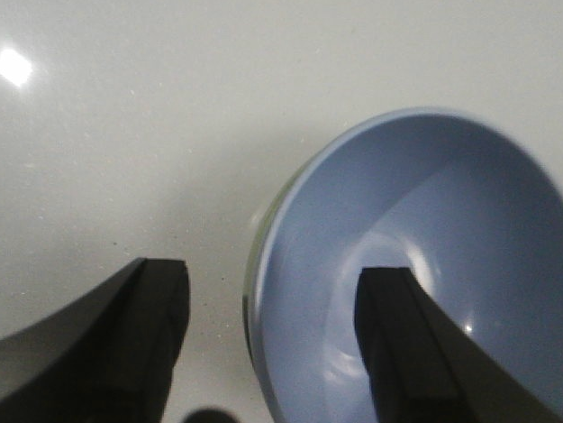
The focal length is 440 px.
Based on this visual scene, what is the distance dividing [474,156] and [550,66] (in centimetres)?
11.9

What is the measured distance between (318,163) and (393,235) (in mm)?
65

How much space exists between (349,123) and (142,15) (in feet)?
0.386

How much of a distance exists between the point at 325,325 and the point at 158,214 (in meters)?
0.094

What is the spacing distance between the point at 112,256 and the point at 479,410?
0.592 ft

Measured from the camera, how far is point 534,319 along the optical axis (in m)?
0.187

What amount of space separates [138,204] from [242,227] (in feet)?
0.169

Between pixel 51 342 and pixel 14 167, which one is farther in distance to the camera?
pixel 14 167

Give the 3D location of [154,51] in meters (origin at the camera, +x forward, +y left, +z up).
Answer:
(0.218, 0.063, 0.080)

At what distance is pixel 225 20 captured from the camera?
223 mm

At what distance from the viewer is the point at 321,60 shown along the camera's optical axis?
0.752 ft

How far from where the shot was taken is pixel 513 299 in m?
0.195

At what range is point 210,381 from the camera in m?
0.214

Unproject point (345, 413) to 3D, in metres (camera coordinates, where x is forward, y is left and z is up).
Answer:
(0.180, -0.025, -0.080)

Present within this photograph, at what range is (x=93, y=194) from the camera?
0.695 feet

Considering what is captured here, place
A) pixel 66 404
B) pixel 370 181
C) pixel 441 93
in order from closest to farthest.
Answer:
pixel 66 404 < pixel 370 181 < pixel 441 93

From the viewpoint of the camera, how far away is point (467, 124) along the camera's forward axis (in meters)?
0.158

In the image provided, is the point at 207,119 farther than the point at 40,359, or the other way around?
the point at 207,119

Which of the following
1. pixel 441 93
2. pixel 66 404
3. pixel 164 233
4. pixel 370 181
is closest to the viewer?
pixel 66 404

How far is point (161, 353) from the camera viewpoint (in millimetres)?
88

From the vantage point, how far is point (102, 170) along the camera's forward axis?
21.3cm

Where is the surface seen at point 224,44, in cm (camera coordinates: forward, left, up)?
(22.3, 2.9, 8.5)

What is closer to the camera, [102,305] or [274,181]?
[102,305]
